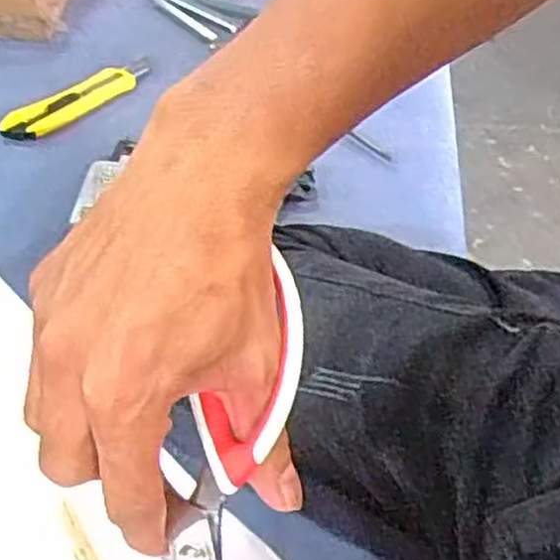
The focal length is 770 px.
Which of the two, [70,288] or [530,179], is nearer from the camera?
[70,288]

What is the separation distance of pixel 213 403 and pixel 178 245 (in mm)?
63

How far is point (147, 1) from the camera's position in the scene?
2.790ft

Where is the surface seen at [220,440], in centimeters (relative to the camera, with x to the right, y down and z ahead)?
(-2.1, 5.8, 27.6)

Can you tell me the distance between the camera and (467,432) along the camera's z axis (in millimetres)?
426

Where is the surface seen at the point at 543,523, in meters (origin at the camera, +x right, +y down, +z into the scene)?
(0.133, 0.123, 0.393)

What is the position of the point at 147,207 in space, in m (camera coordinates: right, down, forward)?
(-0.044, -0.024, 0.252)

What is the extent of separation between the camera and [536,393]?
423 millimetres

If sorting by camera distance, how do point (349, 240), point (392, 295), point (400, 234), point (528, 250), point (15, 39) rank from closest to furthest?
point (392, 295) < point (349, 240) < point (400, 234) < point (15, 39) < point (528, 250)

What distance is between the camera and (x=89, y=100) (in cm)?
74.7

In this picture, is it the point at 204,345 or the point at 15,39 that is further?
the point at 15,39

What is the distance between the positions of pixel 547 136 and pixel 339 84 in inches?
67.41

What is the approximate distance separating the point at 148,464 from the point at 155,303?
54 millimetres

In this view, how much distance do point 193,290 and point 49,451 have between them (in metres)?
0.08

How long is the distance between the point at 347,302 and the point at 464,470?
0.12 meters

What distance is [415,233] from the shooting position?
27.30 inches

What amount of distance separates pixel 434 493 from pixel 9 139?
505 mm

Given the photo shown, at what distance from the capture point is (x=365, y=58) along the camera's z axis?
0.26 metres

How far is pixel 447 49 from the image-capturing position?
0.29m

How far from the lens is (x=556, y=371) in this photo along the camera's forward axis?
1.405ft

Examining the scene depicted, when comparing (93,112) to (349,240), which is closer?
(349,240)

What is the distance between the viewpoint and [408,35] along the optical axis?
269 mm

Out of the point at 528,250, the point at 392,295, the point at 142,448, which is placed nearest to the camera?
the point at 142,448
